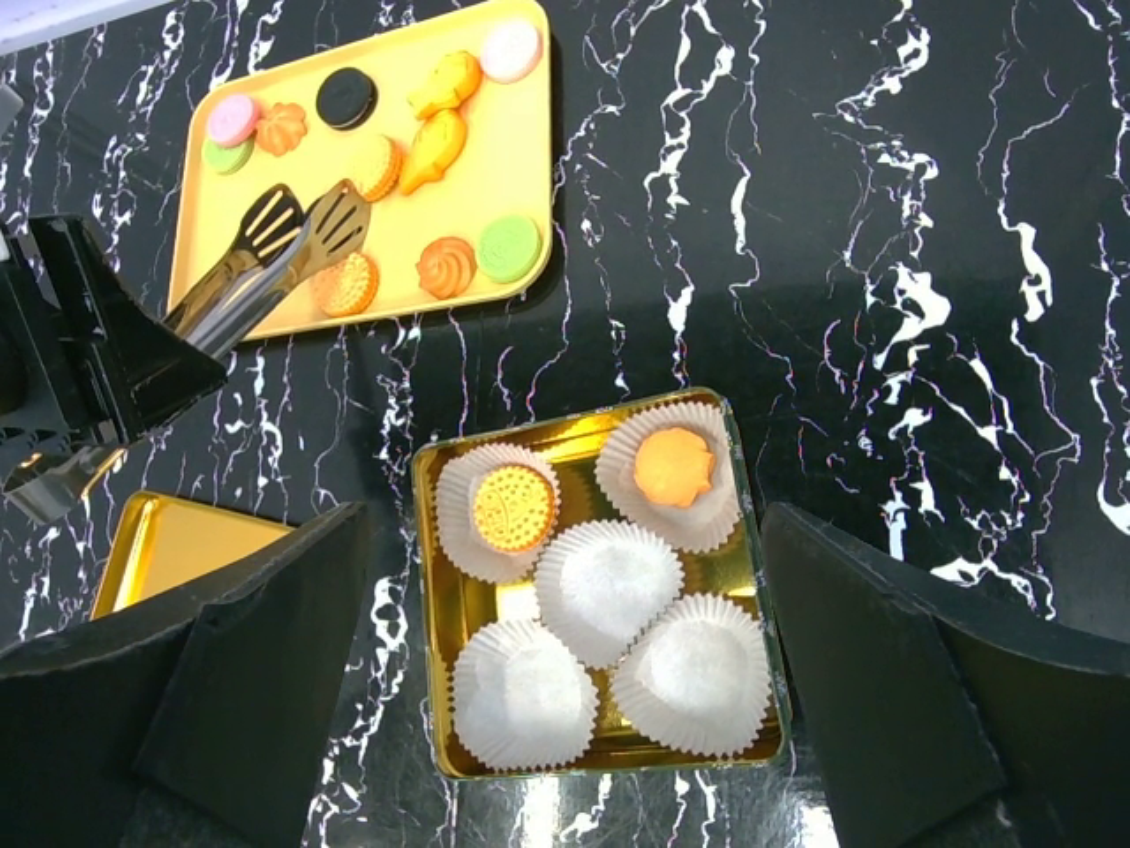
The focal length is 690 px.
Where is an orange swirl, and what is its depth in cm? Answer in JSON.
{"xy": [445, 265], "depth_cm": 43.9}
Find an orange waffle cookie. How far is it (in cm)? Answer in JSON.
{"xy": [512, 511], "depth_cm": 38.7}
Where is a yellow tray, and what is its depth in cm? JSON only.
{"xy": [500, 175], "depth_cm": 45.3}
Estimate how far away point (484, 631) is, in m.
0.366
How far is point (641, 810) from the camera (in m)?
0.352
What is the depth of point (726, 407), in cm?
33.4
